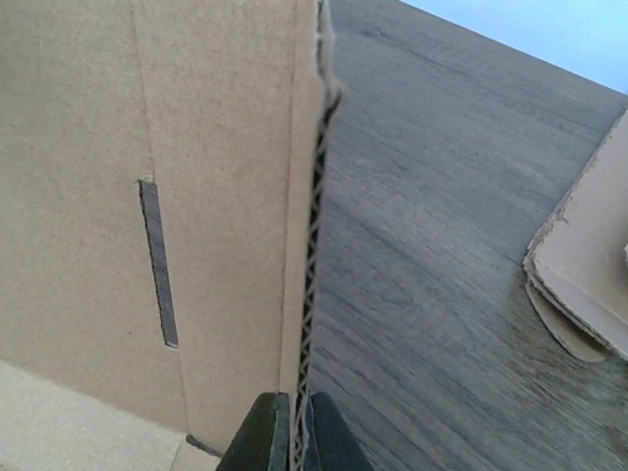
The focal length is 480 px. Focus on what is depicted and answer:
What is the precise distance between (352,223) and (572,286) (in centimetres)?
11.6

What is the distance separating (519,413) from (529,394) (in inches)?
0.46

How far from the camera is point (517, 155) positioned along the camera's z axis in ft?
1.140

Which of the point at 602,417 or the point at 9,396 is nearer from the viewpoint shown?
the point at 9,396

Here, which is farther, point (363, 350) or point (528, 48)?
point (528, 48)

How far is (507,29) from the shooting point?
1.641ft

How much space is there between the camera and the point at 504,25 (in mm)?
499

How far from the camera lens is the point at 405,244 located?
273 millimetres

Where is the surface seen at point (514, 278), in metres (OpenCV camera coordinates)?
(0.108, 0.023, 0.267)

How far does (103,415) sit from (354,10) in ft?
1.474

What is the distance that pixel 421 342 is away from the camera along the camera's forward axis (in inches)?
9.05

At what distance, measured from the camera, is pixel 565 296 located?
0.229 metres

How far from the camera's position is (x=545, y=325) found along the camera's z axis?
24.7 centimetres

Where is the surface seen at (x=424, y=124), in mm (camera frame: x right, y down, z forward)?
(80, -80, 358)

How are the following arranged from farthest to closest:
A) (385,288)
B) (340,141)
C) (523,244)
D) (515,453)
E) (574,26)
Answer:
(574,26) → (340,141) → (523,244) → (385,288) → (515,453)

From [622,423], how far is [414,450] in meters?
0.097

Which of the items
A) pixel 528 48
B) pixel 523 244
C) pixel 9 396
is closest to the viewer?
pixel 9 396

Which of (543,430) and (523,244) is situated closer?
(543,430)

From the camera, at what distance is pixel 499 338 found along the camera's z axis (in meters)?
0.238

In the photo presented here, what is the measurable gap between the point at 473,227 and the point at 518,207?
1.57 inches

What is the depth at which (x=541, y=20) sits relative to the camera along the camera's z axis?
47.7 cm

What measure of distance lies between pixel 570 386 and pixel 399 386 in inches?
3.18

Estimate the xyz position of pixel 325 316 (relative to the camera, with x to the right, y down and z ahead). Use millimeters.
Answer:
(5, 39, 232)
